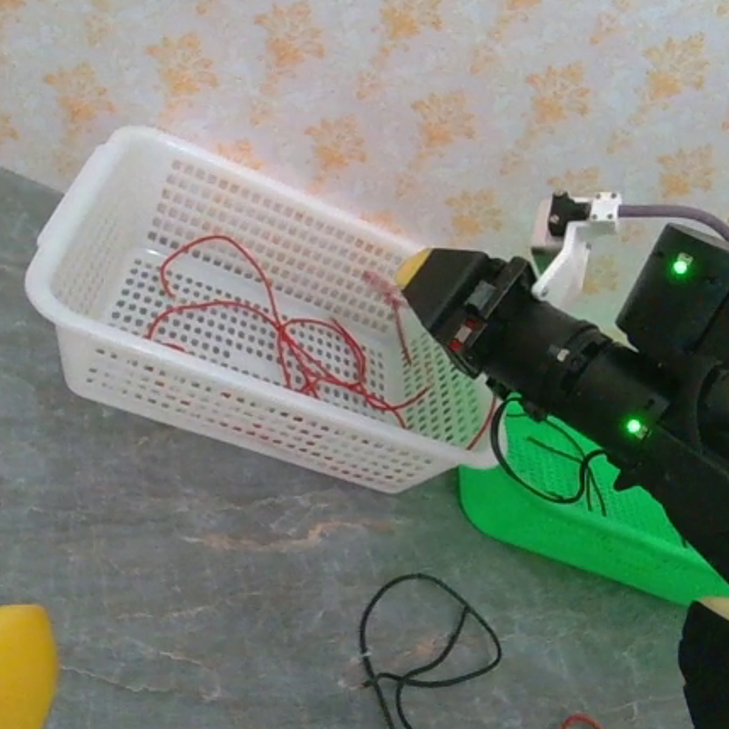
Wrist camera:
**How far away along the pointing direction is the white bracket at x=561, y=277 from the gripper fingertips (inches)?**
About 12.7 inches.

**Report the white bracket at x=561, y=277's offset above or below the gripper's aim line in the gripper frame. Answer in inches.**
1.7 inches down.

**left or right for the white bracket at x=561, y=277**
Right.

